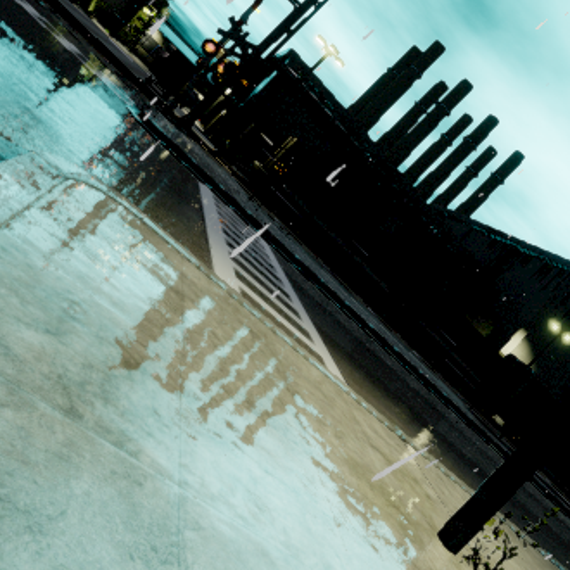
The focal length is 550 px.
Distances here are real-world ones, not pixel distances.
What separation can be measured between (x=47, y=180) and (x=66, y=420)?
271 cm

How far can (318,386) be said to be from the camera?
609cm

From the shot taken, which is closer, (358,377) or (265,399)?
(265,399)

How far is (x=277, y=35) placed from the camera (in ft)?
82.1

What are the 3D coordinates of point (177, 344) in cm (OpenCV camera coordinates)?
(-68, 39, 388)

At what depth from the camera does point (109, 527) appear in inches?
80.2

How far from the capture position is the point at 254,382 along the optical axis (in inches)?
177

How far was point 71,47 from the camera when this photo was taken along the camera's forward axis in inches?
757

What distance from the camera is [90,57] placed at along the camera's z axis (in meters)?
22.1

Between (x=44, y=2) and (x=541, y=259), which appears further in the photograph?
(x=541, y=259)

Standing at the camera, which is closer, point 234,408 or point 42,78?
point 234,408

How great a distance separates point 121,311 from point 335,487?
1889mm

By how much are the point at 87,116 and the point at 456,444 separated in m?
11.4

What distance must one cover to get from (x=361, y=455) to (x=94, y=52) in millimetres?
24777

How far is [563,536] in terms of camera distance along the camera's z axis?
17.0m

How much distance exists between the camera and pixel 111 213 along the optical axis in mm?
5255

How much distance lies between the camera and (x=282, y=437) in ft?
13.0

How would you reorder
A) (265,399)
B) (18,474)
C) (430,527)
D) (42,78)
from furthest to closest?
(42,78) > (430,527) > (265,399) > (18,474)

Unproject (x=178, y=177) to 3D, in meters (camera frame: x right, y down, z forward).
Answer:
(-2.45, -2.63, 13.73)

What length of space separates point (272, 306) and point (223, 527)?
6969 millimetres

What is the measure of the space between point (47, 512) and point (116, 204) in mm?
4136

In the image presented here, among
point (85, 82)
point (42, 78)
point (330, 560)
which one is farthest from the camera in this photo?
point (85, 82)

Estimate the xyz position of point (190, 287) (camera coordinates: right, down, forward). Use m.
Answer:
(-0.82, 0.01, 5.30)
